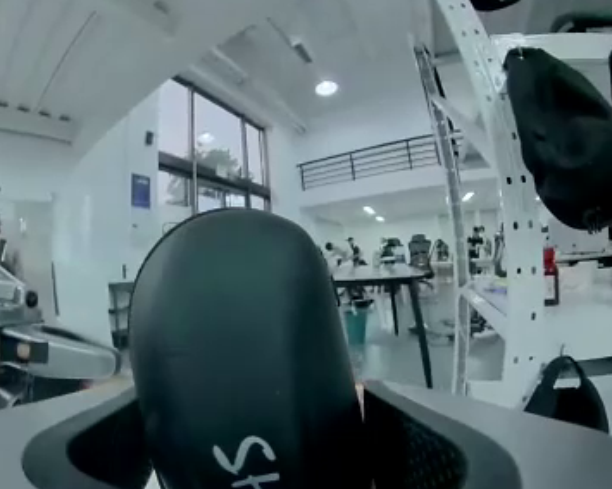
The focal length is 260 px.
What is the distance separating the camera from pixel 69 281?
1533 mm

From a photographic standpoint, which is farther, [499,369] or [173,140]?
[173,140]

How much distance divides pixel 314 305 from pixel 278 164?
5995mm

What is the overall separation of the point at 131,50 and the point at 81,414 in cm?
227.3

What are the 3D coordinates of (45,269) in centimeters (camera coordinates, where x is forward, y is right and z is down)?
(140.2, -197.1, 18.1)

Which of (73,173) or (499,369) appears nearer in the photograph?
(499,369)

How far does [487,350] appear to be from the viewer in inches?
75.37

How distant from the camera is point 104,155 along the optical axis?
2.361 meters

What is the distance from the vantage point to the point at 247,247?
0.289 ft

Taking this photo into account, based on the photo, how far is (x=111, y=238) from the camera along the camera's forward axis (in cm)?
236.7

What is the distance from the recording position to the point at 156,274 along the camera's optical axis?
0.262 feet

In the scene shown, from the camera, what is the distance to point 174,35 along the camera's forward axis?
1.332 meters

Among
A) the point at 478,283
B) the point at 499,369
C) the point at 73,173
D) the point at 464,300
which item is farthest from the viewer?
the point at 73,173

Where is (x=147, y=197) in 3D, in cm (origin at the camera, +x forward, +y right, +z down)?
(289.8, -199.4, -62.1)

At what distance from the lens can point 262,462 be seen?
0.066m

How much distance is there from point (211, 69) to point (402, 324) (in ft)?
16.322

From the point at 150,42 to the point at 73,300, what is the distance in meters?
2.030
